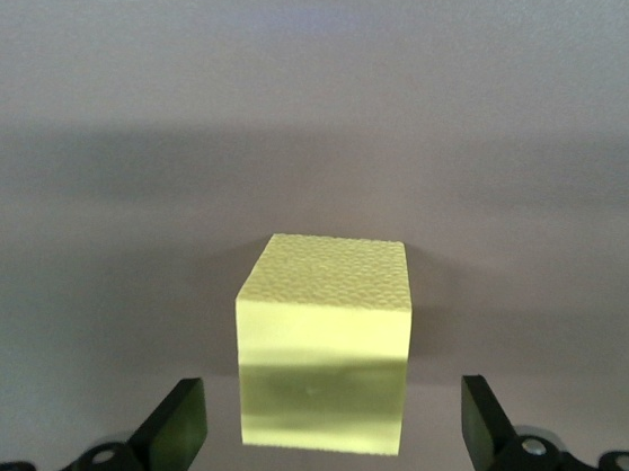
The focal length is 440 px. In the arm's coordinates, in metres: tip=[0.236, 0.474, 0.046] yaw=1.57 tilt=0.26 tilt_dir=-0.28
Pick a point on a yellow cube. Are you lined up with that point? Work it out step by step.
Yellow cube: pixel (322, 338)
Spot straight below the gripper: (334, 382)
Error right in the picture ≈ 0.000 m
Error up in the picture ≈ 0.034 m
Picture right, in the arm's axes = (cos(yaw), sin(yaw)) = (cos(1.57), sin(1.57)) = (0.001, 1.000)
Picture up, in the arm's axes = (-sin(yaw), cos(yaw)) = (-1.000, 0.001)
Move = error right × picture right + error up × picture up = 0.000 × (0.001, 1.000) + 0.034 × (-1.000, 0.001) = (-0.034, 0.000) m
Target = tip + move = (0.236, 0.474) + (-0.034, 0.000) = (0.202, 0.474) m
Distance to move = √((-0.034)² + 0.000²) = 0.034 m
Lined up (within 0.02 m)? 0.034 ≥ 0.02, so no
